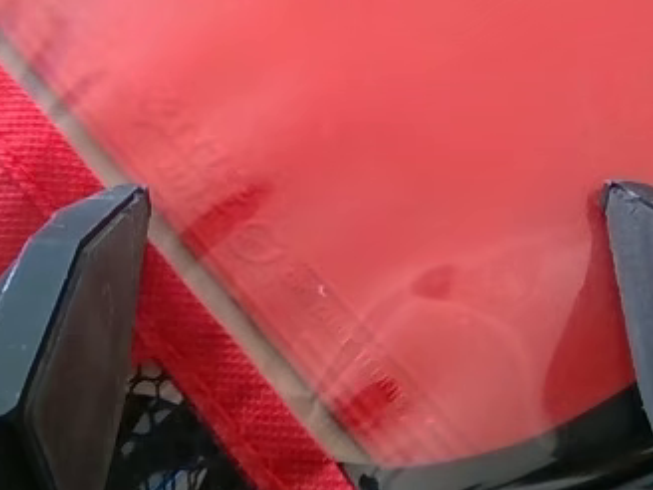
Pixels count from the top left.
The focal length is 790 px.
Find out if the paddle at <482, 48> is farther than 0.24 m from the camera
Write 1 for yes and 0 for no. 0
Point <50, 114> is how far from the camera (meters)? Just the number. 0.145
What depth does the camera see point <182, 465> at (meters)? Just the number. 0.124
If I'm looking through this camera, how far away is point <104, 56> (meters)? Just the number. 0.146
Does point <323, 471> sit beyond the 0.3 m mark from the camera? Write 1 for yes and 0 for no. 0
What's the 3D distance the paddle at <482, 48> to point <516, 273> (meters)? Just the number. 0.041
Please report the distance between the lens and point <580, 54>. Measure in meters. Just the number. 0.139
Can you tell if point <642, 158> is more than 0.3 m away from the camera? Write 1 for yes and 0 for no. 0
